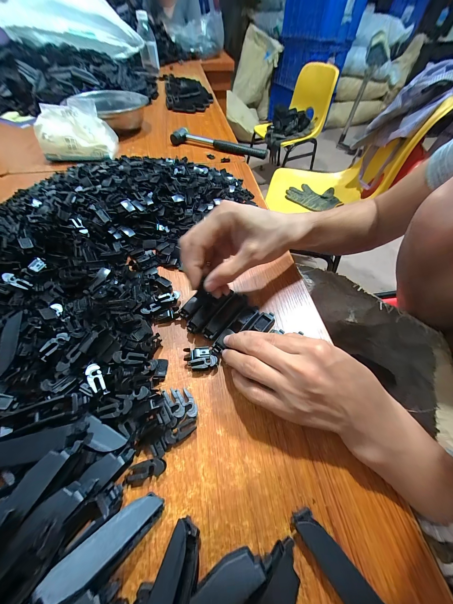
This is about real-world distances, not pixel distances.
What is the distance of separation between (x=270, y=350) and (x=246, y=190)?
1.132 ft

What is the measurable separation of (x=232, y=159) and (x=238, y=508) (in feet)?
1.90

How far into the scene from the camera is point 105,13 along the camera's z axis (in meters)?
0.77

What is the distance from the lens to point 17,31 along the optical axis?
2.071 ft

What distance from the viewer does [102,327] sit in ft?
0.69

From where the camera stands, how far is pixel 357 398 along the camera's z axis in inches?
5.87

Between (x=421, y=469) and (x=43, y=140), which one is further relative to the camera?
(x=43, y=140)

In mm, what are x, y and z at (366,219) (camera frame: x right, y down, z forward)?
(194, -114, 288)

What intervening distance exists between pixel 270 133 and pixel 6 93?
4.450 feet

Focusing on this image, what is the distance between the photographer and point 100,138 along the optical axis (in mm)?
430

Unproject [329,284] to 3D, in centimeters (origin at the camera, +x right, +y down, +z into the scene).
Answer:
(17.9, -3.0, 36.1)

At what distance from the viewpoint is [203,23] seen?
48.26 inches

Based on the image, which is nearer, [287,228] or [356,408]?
[356,408]

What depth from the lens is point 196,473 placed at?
0.551 feet

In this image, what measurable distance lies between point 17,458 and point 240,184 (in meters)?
0.46

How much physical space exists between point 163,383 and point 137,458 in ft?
0.20

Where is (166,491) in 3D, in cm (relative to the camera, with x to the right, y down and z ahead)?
(-4.6, 14.7, 16.1)

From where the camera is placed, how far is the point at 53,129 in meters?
0.41

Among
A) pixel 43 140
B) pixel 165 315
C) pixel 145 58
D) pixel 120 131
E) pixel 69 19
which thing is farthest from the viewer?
pixel 145 58

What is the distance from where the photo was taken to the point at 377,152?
0.70 meters

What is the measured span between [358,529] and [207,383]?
153mm

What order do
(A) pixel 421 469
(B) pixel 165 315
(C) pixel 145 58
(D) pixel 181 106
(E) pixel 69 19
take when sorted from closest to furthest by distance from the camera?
(A) pixel 421 469
(B) pixel 165 315
(D) pixel 181 106
(E) pixel 69 19
(C) pixel 145 58
